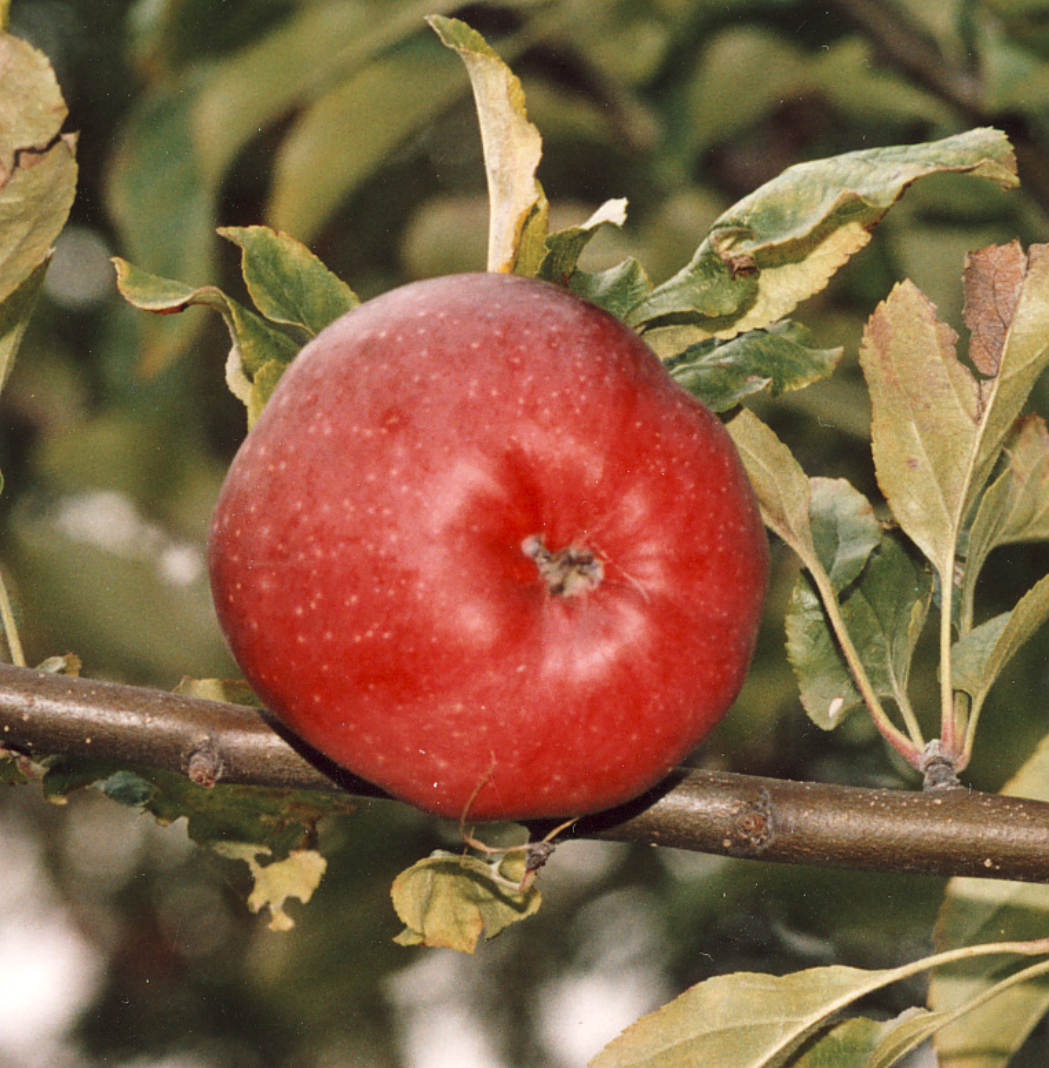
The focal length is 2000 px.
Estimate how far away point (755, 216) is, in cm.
26.9
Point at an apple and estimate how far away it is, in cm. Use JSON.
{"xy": [490, 551], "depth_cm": 24.6}
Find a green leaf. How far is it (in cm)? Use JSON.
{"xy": [808, 230], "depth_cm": 26.1}
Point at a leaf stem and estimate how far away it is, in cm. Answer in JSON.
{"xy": [863, 679], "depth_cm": 29.0}
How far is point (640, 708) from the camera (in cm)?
24.8
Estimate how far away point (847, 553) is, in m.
0.30
